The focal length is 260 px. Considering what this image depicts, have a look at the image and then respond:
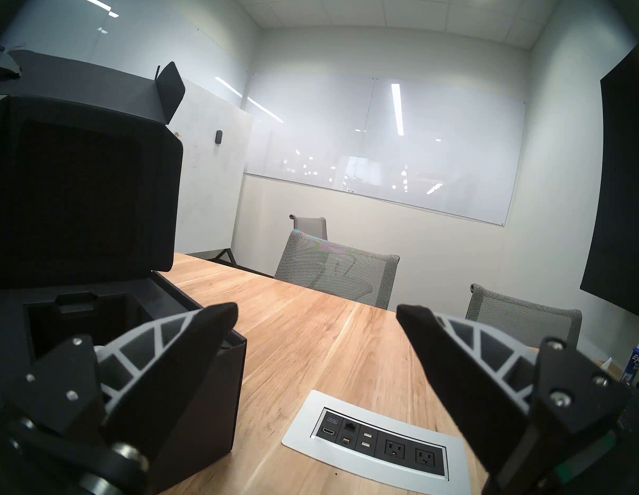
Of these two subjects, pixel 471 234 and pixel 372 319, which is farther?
pixel 471 234

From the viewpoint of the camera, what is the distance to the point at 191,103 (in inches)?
74.11

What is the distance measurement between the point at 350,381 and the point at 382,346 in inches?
7.00

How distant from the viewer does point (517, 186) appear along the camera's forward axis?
6.658 ft

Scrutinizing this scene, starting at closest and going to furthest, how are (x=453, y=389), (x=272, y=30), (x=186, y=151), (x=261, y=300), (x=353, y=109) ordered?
(x=453, y=389) → (x=261, y=300) → (x=186, y=151) → (x=353, y=109) → (x=272, y=30)

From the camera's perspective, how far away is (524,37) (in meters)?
1.732

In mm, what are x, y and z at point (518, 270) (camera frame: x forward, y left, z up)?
(1759, -1500, -179)

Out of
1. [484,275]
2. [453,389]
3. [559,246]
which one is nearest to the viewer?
[453,389]

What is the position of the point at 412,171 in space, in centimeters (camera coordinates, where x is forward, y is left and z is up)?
(237.1, -89.3, 73.1)

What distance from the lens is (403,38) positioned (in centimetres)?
226.0

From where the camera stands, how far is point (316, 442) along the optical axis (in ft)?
1.004

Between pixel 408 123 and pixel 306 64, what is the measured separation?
1336 millimetres

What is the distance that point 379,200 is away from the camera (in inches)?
98.07

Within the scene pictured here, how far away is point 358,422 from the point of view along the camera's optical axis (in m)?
0.357

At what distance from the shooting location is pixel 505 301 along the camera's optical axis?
32.60 inches

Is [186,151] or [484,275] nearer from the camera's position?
[186,151]

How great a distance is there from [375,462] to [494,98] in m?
2.892

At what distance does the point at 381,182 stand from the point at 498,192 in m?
1.078

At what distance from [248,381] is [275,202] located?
2586 millimetres

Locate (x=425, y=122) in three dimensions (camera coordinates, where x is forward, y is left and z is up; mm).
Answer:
(2291, -1014, 1189)

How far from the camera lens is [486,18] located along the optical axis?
5.624 feet

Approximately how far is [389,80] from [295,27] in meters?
1.360

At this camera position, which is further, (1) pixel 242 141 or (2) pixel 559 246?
(1) pixel 242 141
